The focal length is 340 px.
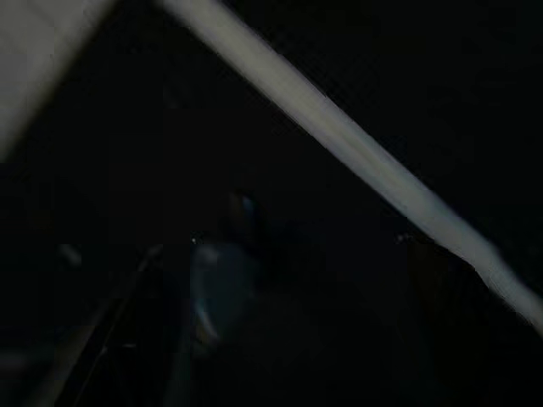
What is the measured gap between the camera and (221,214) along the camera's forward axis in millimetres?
669

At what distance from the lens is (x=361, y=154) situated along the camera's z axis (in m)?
0.608

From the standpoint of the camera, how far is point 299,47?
1.958 ft

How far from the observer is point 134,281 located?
0.082 m

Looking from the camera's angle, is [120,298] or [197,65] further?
[197,65]

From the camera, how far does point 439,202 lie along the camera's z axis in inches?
23.98

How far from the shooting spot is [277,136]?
632 mm

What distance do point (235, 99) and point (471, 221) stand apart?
18.81 inches

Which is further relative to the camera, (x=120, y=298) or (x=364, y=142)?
(x=364, y=142)

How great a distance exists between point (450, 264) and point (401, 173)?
55.8 centimetres

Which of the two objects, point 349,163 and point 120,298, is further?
point 349,163

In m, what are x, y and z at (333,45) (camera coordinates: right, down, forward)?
(0.108, -0.267, 0.595)

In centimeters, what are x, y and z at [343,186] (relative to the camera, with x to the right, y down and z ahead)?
(13.3, -2.4, 63.7)

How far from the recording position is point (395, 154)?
609mm

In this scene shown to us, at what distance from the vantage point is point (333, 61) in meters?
0.597

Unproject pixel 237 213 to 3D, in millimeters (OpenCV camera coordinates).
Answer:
(-64, 27, 654)

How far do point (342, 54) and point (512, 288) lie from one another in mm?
514

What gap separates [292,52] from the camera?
59.8 cm

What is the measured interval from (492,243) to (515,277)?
72 millimetres

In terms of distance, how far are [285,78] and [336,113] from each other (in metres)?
0.109

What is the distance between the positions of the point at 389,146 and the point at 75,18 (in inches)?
24.51
